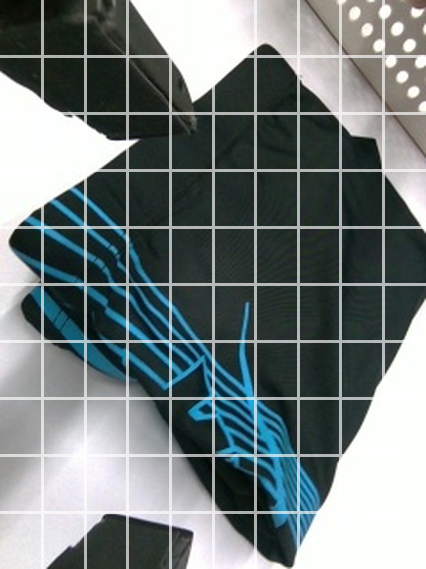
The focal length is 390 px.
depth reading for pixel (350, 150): 22cm
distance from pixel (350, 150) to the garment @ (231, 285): 12cm
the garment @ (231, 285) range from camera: 16cm
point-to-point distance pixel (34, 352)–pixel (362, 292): 15cm
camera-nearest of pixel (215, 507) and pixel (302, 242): pixel (215, 507)
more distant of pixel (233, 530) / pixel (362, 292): pixel (362, 292)
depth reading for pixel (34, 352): 14cm
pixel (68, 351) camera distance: 14cm
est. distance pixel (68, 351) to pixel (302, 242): 12cm
